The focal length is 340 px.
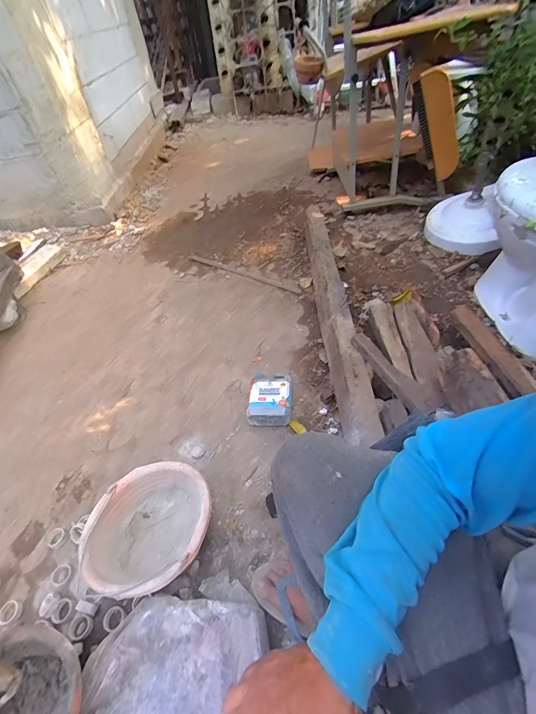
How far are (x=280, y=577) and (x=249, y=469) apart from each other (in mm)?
274

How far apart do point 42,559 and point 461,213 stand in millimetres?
1802

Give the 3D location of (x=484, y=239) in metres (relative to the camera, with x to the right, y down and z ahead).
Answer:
(0.846, -0.459, 1.336)

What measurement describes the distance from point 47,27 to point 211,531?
2.369 m

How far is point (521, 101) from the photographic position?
1362 mm

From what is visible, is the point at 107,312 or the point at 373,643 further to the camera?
the point at 107,312

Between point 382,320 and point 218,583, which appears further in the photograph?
point 382,320

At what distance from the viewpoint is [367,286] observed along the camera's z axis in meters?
1.428

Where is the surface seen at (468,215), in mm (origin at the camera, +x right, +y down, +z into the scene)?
(807, -570, 1375)

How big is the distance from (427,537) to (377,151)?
2125 mm

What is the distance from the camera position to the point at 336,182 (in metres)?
2.174

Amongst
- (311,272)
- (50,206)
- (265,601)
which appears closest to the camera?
(265,601)

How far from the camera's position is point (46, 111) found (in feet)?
5.449

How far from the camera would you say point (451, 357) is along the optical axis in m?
0.869

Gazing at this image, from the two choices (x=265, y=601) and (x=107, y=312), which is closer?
(x=265, y=601)

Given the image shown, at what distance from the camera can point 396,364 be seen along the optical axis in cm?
103.1

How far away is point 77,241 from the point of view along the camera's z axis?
1.948 m

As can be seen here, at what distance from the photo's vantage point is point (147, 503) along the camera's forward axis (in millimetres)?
806

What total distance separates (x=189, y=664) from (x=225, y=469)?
0.406 m

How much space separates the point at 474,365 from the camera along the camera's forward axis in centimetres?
80.9

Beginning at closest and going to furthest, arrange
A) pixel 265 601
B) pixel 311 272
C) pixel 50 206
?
pixel 265 601
pixel 311 272
pixel 50 206

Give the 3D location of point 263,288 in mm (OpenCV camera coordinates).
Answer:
(-20, -296, 1469)

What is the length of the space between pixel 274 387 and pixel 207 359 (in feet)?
1.146
